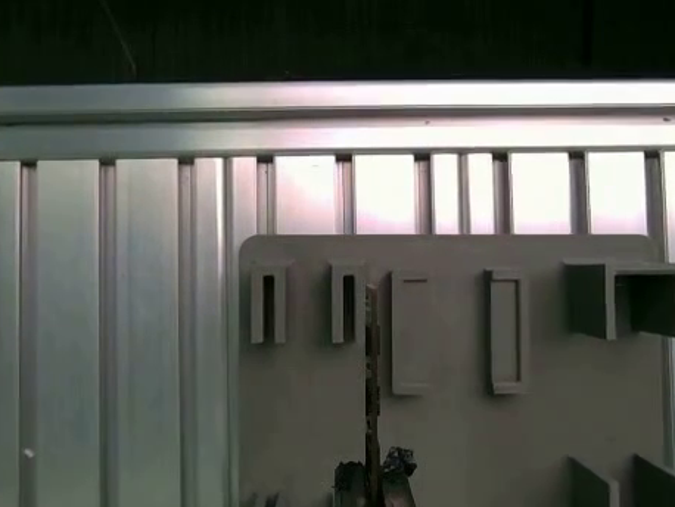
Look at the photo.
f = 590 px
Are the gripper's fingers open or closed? They look closed or nearly closed, with the dark tips close together around a thin upright strip.
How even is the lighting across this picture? It is uneven, with bright glare on the metal near the top right and a nearly black strip along the top edge.
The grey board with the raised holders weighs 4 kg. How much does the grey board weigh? It weighs 4 kg.
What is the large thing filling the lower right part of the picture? It is a flat grey board with rounded corners and several raised, slot-like holders on it.
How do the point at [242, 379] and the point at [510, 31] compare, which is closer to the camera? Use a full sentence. Of the point at [242, 379] and the point at [510, 31], the lower depth value goes to the point at [242, 379].
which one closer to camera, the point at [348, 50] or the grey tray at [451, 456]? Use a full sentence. Looking at the point at [348, 50] and the grey tray at [451, 456], the camera sits closer to the grey tray at [451, 456].
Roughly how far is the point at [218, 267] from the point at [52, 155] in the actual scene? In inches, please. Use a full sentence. Measured in 3D, the distance from the point at [218, 267] to the point at [52, 155] is 4 inches.
